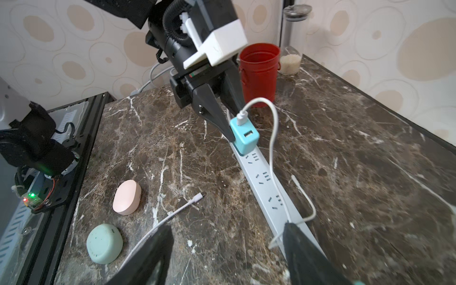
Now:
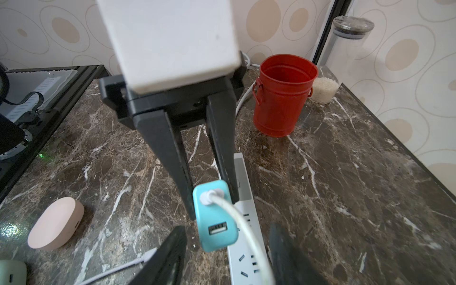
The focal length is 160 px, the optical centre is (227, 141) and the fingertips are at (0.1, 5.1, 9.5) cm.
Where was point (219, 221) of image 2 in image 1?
[248, 130]
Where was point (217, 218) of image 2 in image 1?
[246, 129]
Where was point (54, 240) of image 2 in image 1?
[131, 205]
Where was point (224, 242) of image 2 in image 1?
[253, 138]
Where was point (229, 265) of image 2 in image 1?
[251, 185]
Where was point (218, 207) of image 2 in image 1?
[246, 124]
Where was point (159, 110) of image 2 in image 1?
[204, 83]
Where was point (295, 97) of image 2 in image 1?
[269, 72]
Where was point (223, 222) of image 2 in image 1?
[250, 131]
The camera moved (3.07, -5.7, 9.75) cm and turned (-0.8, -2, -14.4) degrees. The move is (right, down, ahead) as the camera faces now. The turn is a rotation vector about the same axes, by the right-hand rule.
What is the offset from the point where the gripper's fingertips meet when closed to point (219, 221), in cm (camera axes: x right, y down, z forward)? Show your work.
In image 1: (248, 130)
Lens distortion: small
Without the rotation = (248, 130) rotated by (0.8, 2, 14.4) degrees = (256, 134)
Parallax in y = 134 - 221 = -87 px
Pixels from centre = 134 - 141 = -7 px
Depth = (focal length * move down - pixels from centre * move ahead) / parallax = (160 * (-5.7) - (-7) * 9.75) / (-87) = (-912 - (-68.25)) / (-87) = -843.75 / (-87) = 9.7 cm
Right of the camera: about -0.5 cm
Down from the camera: about 4.5 cm
Offset = (right, down, depth) - fingertips = (-0.5, 4.5, 9.7) - (0.1, 5.1, 9.5) = (-0.6, -0.6, 0.2) cm
Would the fingertips close on that exact spot? yes
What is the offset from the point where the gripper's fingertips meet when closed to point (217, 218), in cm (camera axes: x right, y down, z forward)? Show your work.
In image 1: (246, 129)
Lens distortion: small
Without the rotation = (246, 129) rotated by (0.8, 2, 14.4) degrees = (254, 133)
Parallax in y = 133 - 218 = -85 px
Pixels from centre = 133 - 141 = -8 px
Depth = (focal length * move down - pixels from centre * move ahead) / parallax = (160 * (-5.7) - (-8) * 9.75) / (-85) = (-912 - (-78)) / (-85) = -834 / (-85) = 9.8 cm
Right of the camera: about -0.6 cm
Down from the camera: about 4.4 cm
Offset = (right, down, depth) - fingertips = (-0.6, 4.4, 9.8) - (0.1, 5.1, 9.5) = (-0.7, -0.7, 0.3) cm
Would the fingertips close on that exact spot? maybe
